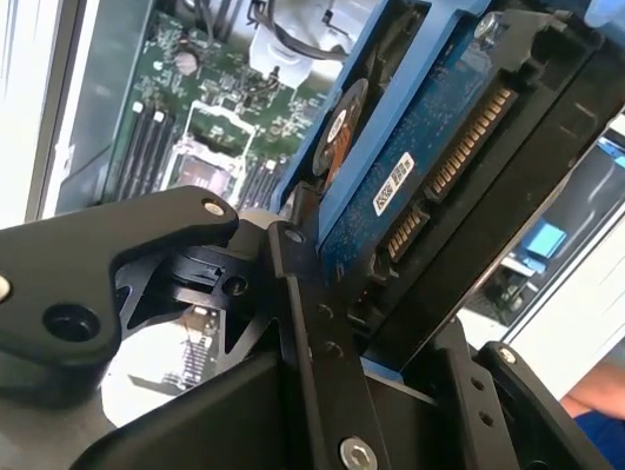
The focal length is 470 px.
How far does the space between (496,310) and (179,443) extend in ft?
1.328

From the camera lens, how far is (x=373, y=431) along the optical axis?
0.070 metres

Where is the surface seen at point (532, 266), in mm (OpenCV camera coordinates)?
(186, 27, 385)

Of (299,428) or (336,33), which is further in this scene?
(336,33)

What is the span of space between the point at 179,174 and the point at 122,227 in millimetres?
434

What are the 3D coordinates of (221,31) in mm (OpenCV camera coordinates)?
(-86, -193, 449)

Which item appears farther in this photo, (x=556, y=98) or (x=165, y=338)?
(x=165, y=338)

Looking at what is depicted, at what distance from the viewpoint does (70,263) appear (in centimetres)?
7.5

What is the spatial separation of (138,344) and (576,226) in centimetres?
55.4

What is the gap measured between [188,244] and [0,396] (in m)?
0.042

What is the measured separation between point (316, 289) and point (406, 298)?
0.070ft

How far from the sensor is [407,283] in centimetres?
10.1

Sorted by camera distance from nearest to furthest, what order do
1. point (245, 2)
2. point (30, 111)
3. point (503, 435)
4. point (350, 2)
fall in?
point (503, 435)
point (350, 2)
point (245, 2)
point (30, 111)

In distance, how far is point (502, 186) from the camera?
0.089m

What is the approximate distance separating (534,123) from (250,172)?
1.416 feet

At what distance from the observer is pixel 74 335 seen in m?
0.069

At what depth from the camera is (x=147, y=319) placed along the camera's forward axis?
99mm

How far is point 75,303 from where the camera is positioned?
6.9 cm

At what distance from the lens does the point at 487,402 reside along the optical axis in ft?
0.301

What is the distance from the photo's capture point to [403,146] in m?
0.111

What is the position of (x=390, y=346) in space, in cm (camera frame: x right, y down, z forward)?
(1.8, 2.6, 10.8)

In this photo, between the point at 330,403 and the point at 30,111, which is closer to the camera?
the point at 330,403

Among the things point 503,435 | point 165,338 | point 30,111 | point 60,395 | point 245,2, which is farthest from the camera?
point 165,338
